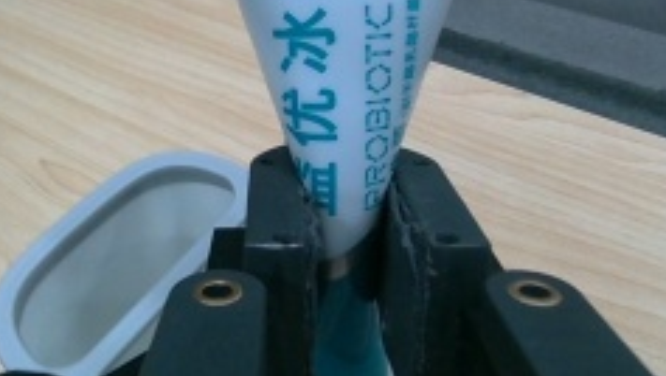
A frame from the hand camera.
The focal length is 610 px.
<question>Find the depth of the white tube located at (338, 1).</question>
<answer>0.066 metres.</answer>
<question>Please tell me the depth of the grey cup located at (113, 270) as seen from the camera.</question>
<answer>0.178 metres.</answer>
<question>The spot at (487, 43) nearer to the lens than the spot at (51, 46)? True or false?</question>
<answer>False.</answer>
